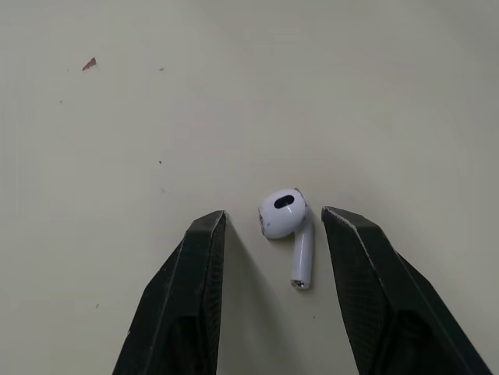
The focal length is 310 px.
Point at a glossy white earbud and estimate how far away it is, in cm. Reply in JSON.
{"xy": [284, 212], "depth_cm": 9.7}
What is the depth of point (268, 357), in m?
0.090
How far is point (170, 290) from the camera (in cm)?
6.3
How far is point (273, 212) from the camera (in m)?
0.098
